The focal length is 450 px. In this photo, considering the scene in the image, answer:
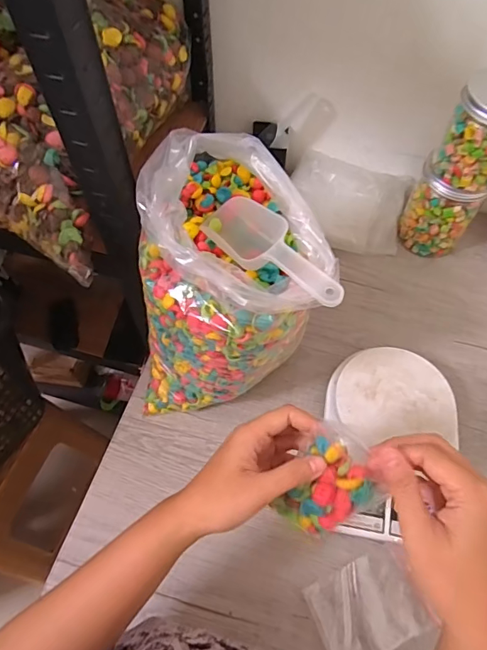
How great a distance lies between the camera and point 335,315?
63.2cm

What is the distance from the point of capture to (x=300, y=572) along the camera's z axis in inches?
18.47

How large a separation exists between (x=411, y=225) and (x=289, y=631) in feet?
1.735

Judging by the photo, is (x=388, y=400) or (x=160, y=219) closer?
(x=160, y=219)

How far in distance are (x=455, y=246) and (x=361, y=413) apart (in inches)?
12.79

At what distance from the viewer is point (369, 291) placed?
2.115 feet

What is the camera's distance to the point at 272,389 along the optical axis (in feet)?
1.883

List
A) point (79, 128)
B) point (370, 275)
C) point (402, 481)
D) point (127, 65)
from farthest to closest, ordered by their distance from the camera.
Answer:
point (370, 275)
point (127, 65)
point (79, 128)
point (402, 481)

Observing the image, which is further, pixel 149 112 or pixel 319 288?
pixel 149 112

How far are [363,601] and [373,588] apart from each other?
0.016 m

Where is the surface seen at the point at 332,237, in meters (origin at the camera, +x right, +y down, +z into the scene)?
(0.126, -0.125, 0.644)

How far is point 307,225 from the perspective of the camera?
1.284 feet

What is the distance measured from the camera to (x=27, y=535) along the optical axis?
1.139 metres

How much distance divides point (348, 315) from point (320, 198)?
18.6 centimetres

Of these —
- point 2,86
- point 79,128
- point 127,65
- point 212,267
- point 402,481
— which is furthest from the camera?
point 127,65

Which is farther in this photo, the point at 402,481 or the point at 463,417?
the point at 463,417

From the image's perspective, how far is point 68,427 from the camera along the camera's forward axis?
121.7cm

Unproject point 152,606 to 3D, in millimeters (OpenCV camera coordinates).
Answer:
(-91, 282, 452)

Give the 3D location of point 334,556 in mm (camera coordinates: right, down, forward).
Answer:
(96, 244, 474)

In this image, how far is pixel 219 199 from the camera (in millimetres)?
442

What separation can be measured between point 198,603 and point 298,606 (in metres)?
0.101

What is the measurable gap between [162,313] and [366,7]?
49.5cm

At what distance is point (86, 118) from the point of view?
15.28 inches
